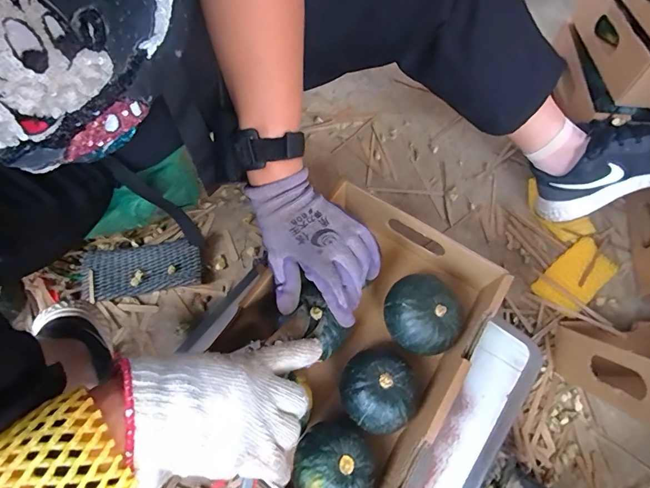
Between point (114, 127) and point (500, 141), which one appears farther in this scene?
point (500, 141)

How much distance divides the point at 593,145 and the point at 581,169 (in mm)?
33

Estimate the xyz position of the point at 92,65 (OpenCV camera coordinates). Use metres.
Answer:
(-0.107, -0.082, 0.176)

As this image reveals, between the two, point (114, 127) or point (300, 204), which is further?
point (300, 204)

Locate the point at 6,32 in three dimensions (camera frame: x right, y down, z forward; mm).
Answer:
(-120, -80, 144)

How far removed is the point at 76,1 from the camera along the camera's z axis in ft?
0.520

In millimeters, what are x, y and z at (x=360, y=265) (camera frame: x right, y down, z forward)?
(35, 21, 376)

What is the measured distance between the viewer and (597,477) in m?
0.462

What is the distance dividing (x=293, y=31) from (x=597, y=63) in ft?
1.676

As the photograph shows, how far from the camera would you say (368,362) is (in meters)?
0.378

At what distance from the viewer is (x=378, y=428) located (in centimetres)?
35.9

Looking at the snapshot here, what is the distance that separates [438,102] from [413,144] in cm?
10.6

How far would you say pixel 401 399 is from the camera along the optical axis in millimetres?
362

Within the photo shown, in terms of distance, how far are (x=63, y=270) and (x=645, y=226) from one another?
0.859 metres

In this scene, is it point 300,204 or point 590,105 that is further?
point 590,105

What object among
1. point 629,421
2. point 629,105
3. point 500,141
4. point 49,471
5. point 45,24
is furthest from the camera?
point 500,141

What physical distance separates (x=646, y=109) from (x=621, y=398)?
0.398 metres

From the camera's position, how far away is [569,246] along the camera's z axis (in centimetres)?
59.0

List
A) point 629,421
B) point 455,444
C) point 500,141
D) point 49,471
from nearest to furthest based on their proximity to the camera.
point 49,471, point 455,444, point 629,421, point 500,141

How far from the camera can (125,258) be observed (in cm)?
55.4

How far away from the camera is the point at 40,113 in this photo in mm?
171

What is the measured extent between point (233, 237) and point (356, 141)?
27.8 cm

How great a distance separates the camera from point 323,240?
349 millimetres
